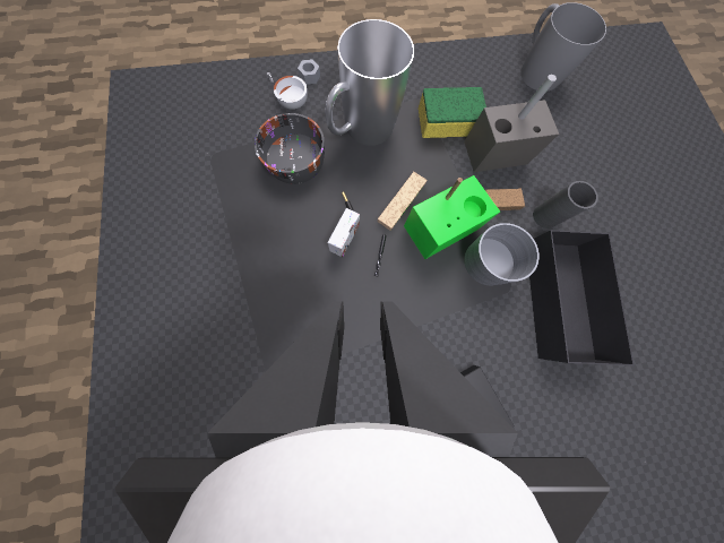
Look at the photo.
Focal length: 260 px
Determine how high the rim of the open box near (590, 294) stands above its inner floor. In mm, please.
50 mm

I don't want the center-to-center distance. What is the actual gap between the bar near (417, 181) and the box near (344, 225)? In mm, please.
29 mm

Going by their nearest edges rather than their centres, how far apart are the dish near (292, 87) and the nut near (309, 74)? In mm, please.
8 mm

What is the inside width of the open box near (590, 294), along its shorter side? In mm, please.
79 mm

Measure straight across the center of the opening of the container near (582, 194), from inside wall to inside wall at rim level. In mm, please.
36 mm

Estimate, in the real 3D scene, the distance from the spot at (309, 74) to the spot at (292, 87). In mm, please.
37 mm

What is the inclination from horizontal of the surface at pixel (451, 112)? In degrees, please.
0 deg

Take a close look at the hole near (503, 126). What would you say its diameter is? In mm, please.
25 mm

